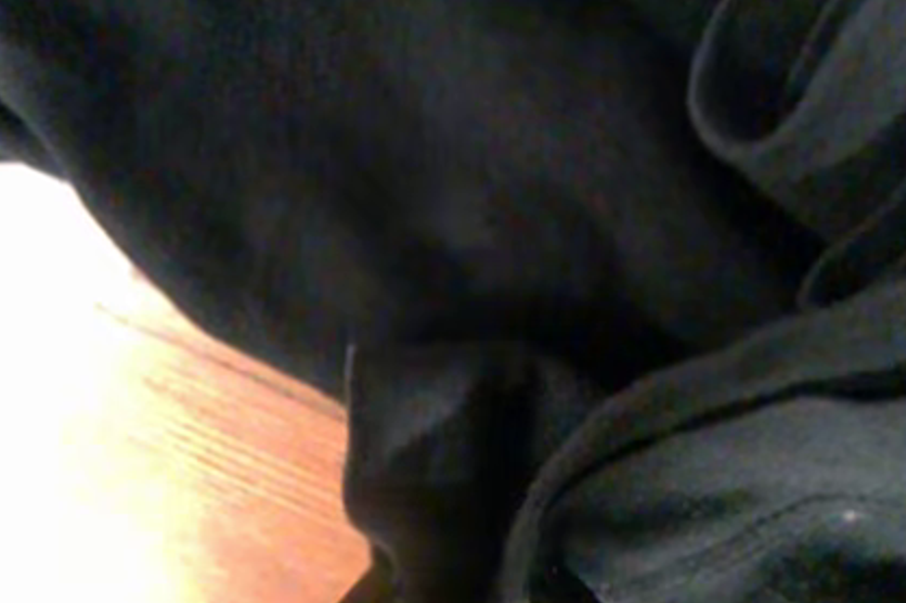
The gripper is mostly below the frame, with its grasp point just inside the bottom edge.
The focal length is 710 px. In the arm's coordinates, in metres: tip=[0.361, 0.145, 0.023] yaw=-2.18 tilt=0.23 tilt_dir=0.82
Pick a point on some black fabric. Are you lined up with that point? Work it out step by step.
Black fabric: at (649, 215)
Where the gripper would land: (477, 569)
Error right in the picture ≈ 0.019 m
Error up in the picture ≈ 0.049 m
Picture right, in the arm's axes = (cos(yaw), sin(yaw)) = (cos(-2.18), sin(-2.18)) = (-0.572, -0.820)
Picture up, in the arm's axes = (-sin(yaw), cos(yaw)) = (0.820, -0.572)
Move = error right × picture right + error up × picture up = 0.019 × (-0.572, -0.820) + 0.049 × (0.820, -0.572) = (0.029, -0.044) m
New position = tip + move = (0.361, 0.145) + (0.029, -0.044) = (0.390, 0.101) m
Distance to move = √(0.029² + (-0.044)²) = 0.053 m
Lined up (within 0.02 m)? 0.053 ≥ 0.02, so no
